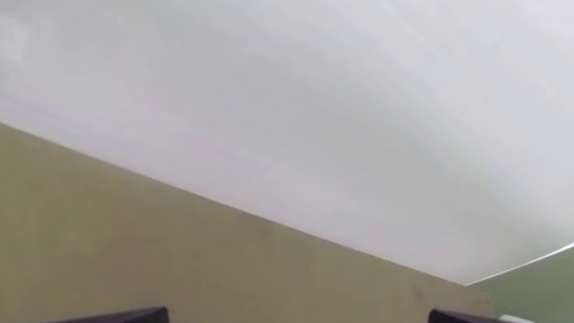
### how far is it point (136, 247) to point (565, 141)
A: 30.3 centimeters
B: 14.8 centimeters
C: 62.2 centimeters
C

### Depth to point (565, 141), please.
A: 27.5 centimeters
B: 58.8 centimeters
B

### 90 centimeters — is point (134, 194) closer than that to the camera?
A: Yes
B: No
A

